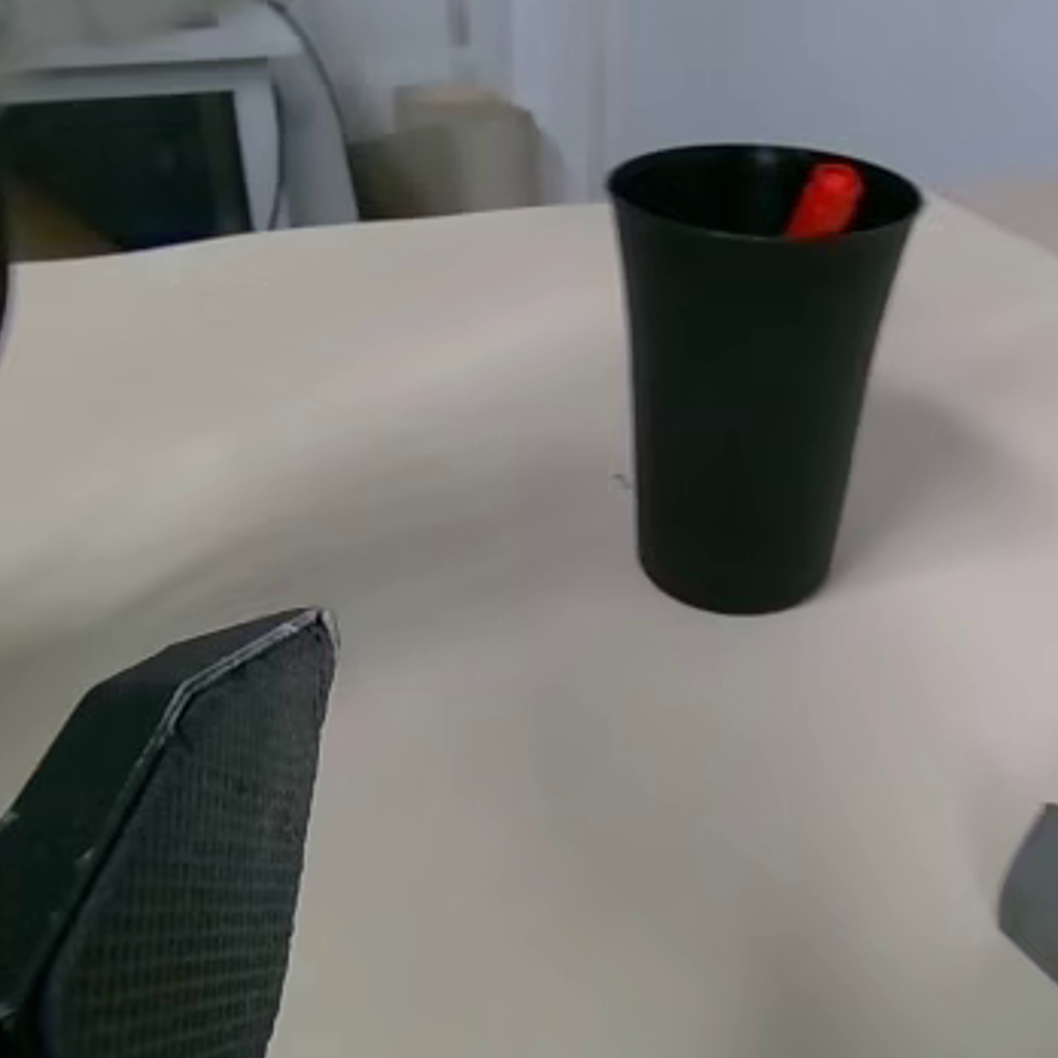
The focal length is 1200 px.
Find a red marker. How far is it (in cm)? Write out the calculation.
Pixel: (834, 190)
Edge pixels: (815, 239), (844, 166)
Apparent size = √((844 - 815)² + (239 - 166)²) = 79 px
Physical size ≈ 1.8 cm
Distance from the camera = focal length · physical size / apparent size = 1200 · 1.8 / 79 = 27.3 cm
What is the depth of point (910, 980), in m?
0.24
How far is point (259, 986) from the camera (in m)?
0.08
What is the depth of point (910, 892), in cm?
25.7
